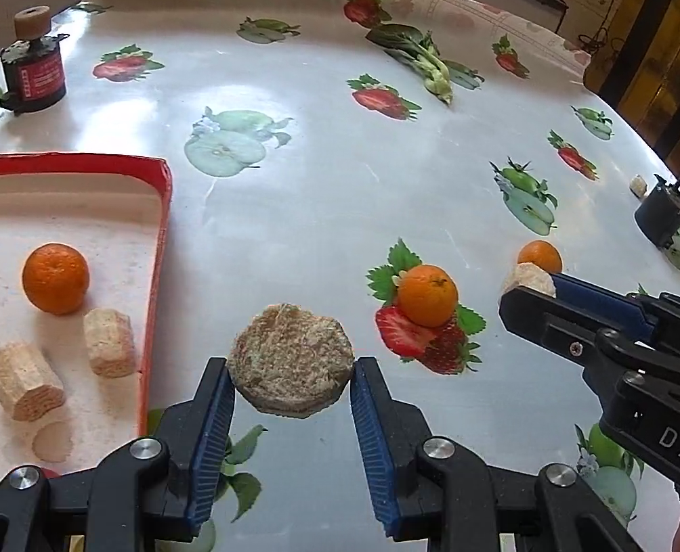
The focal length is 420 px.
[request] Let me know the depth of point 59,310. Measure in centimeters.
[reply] 17.3 cm
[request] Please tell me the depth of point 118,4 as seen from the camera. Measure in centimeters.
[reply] 43.1 cm
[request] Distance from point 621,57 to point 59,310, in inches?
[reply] 69.5 in
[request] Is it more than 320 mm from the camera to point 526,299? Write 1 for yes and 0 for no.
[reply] 0
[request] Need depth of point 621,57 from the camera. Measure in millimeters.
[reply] 1146 mm
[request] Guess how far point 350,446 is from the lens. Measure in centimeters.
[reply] 19.1 cm
